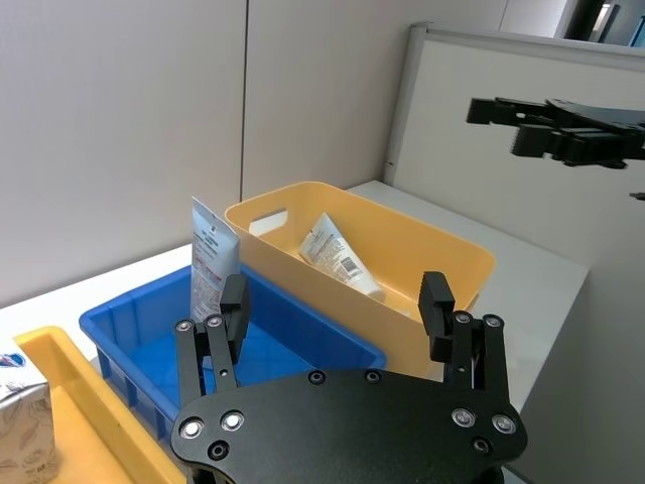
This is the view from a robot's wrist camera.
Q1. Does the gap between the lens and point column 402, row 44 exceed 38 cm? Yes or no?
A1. yes

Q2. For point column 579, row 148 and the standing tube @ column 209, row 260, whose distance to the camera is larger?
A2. standing tube @ column 209, row 260

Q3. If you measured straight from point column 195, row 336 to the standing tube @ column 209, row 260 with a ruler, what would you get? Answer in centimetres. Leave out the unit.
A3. 21.3

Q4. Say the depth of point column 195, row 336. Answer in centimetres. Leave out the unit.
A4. 14.9

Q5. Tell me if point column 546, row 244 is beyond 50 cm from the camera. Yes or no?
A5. yes

